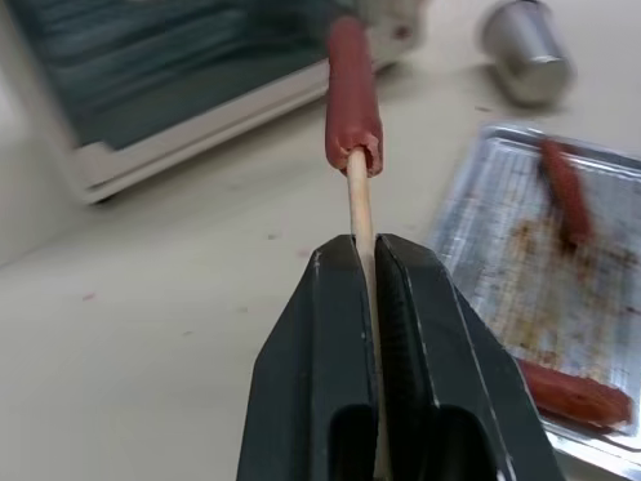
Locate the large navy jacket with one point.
This photo doesn't show any large navy jacket.

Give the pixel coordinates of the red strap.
There isn't a red strap in this view.

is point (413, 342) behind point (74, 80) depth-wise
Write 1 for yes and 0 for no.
0

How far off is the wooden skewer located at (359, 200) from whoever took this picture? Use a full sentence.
From where the picture was taken, the wooden skewer located at (359, 200) is about 10.9 cm away.

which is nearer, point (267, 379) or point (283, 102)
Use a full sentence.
Comparing how far point (267, 379) and point (283, 102) are from the camera, the nearer is point (267, 379).

